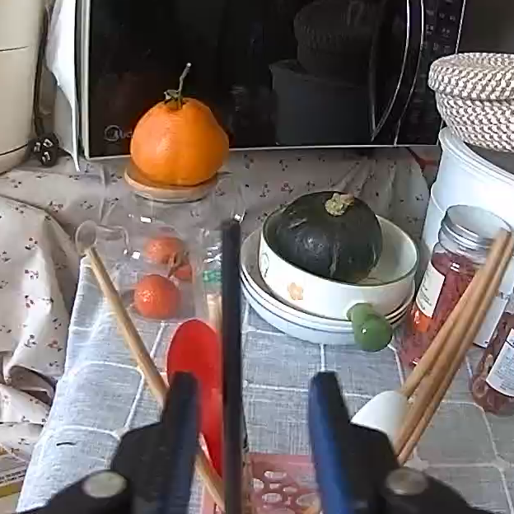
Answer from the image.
Query: The dark squash remains still. In the picture, must the microwave @ [309, 30] travel down or up to get to it?
Result: down
Query: With the gripper fingers opening to 0.16 meters, is the dark squash narrow enough to fit between them? Write 1 for yes and 0 for no.
Result: 1
